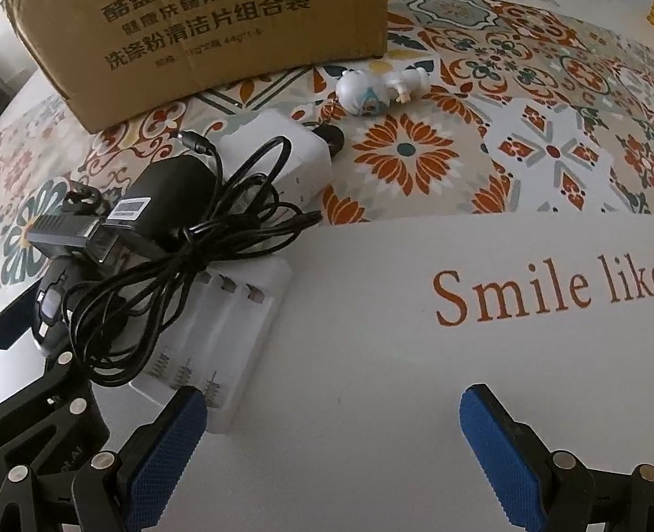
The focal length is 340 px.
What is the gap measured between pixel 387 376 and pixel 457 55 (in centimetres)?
22.6

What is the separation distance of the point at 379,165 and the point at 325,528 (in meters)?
0.164

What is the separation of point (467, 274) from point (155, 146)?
0.657ft

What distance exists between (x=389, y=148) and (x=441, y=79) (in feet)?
0.256

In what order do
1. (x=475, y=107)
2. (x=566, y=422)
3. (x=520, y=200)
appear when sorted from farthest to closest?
(x=475, y=107) > (x=520, y=200) > (x=566, y=422)

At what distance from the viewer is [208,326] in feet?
0.443

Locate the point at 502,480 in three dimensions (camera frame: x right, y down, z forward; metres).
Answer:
(0.048, 0.057, 0.070)

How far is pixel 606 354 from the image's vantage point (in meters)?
0.113

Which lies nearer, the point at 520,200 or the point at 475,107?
the point at 520,200

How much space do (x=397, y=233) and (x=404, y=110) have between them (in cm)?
8.4

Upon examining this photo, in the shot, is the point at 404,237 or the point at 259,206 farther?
the point at 404,237

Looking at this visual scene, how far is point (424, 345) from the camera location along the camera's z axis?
0.127 meters

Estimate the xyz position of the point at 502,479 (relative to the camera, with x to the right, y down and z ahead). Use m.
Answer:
(0.048, 0.057, 0.071)

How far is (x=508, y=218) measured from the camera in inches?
5.72

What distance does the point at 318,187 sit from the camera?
15.4 cm

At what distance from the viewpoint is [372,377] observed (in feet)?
0.408

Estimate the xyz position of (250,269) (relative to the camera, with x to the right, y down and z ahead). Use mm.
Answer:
(-30, 1, 132)

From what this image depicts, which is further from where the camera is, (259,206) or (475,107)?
(475,107)

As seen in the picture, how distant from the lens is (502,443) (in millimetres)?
74

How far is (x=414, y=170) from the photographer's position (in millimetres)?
161

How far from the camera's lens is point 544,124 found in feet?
0.555

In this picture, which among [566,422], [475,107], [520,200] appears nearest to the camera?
[566,422]

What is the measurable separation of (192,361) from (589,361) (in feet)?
0.559
